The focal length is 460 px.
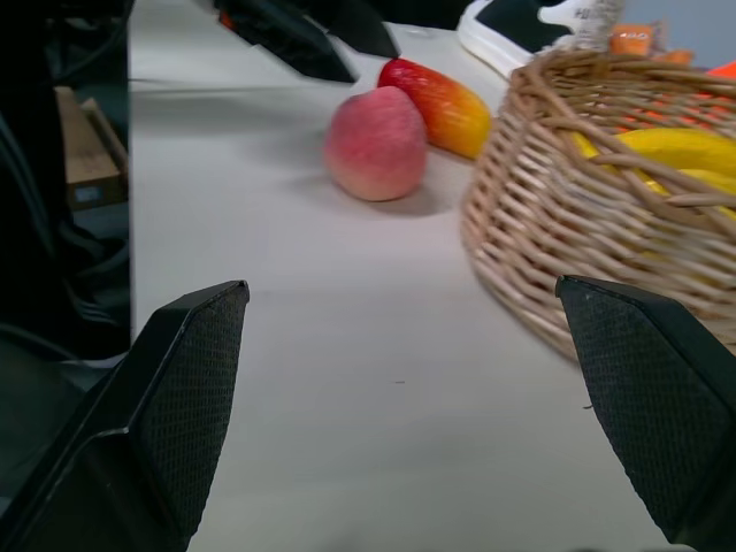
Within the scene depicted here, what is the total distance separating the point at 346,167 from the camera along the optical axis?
27.5 centimetres

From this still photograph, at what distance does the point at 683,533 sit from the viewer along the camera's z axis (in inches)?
2.51

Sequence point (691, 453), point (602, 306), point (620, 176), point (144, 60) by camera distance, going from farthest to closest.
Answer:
point (144, 60)
point (620, 176)
point (602, 306)
point (691, 453)

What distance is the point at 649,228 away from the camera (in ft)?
0.551

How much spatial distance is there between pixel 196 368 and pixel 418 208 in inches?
9.54

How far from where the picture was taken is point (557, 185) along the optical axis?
0.191 m

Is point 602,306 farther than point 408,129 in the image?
No

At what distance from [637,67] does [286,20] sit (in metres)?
0.221

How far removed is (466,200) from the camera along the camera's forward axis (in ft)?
0.903

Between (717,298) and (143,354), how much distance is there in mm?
192

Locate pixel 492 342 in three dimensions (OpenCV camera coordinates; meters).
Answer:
(0.062, 0.032, 0.218)

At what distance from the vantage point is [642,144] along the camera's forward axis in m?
0.260

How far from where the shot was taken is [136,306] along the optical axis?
7.95 inches

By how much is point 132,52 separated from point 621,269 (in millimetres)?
446

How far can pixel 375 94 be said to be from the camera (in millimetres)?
269

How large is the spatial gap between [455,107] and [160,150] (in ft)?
0.702

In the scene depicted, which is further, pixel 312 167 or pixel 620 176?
pixel 312 167

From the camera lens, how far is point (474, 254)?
0.251 m

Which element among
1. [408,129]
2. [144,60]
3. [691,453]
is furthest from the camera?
[144,60]

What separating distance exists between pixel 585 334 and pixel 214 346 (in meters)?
0.072

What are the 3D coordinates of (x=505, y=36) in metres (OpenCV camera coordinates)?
(0.179, -0.300, 0.568)

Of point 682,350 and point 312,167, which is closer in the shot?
point 682,350

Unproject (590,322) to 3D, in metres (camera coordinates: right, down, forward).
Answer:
(0.045, 0.010, 0.089)
